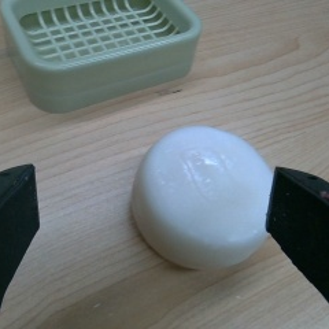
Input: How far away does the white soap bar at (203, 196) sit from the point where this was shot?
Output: About 13.0 centimeters.
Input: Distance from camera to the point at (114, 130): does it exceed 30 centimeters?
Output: No.
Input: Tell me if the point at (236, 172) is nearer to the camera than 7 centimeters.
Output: No.
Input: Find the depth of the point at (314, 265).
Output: About 8.0 centimeters.
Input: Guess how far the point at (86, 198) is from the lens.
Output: About 15.4 centimeters.
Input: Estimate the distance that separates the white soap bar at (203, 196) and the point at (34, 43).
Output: About 15.0 centimeters.
